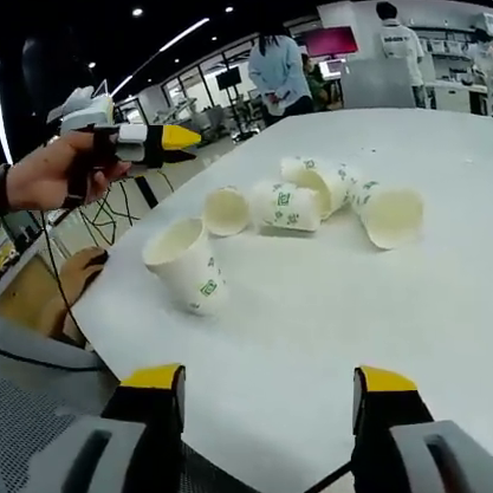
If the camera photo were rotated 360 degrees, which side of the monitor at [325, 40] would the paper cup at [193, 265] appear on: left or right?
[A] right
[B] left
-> [B]
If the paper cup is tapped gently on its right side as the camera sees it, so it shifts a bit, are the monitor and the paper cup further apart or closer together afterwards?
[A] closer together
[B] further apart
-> [B]
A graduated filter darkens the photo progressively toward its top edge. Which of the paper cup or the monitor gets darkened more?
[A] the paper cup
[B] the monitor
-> [B]
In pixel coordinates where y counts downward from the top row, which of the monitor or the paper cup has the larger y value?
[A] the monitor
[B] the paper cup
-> [B]
